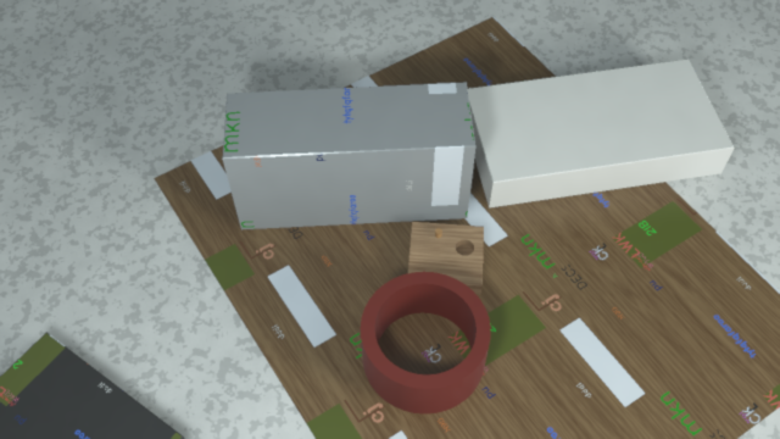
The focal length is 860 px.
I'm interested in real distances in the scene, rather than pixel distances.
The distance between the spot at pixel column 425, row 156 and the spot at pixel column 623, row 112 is 210 mm.
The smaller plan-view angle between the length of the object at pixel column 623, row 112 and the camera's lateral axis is 10°.
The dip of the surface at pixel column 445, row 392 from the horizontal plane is 89°.
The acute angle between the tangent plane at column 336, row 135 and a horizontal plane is 0°.
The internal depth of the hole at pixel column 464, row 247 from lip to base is 8 mm.
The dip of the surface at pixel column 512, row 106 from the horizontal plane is 0°.
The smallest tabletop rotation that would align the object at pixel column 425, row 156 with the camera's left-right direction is 3°.
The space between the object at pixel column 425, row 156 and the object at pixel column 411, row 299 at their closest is 80 mm.
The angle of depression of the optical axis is 56°.
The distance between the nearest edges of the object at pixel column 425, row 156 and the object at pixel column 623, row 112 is 14 mm.
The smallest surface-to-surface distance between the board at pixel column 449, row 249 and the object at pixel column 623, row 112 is 30 mm.
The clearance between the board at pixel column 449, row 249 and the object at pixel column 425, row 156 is 9 mm.
